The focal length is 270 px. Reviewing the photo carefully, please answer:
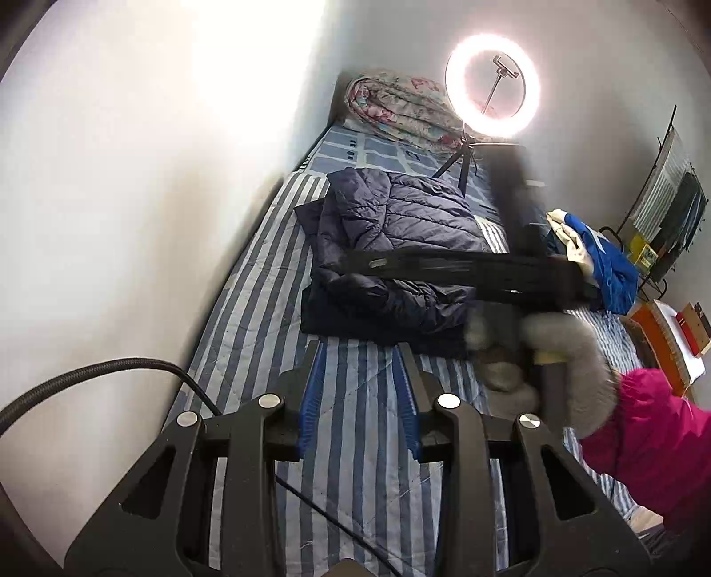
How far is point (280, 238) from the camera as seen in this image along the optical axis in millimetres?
423

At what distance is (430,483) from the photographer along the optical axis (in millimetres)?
211

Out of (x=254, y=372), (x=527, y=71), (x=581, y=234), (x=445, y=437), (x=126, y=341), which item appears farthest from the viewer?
(x=581, y=234)

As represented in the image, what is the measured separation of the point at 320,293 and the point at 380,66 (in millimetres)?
1398

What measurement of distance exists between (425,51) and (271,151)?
48.15 inches

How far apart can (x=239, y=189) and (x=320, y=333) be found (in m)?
0.242

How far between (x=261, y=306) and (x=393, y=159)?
0.744m

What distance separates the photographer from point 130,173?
134 millimetres

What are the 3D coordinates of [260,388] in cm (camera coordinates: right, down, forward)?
(-9.6, 10.9, 25.0)

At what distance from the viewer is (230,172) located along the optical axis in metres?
0.315

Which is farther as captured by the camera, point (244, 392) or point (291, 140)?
point (291, 140)

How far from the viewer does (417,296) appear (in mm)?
286

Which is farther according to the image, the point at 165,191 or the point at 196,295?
the point at 196,295

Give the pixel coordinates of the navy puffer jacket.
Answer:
[400,231]

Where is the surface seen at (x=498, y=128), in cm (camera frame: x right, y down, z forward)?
(34.3, -36.9, 53.0)

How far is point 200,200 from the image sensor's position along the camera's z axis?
0.260 metres

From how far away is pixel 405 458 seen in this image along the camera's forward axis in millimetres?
227

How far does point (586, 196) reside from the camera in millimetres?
1472
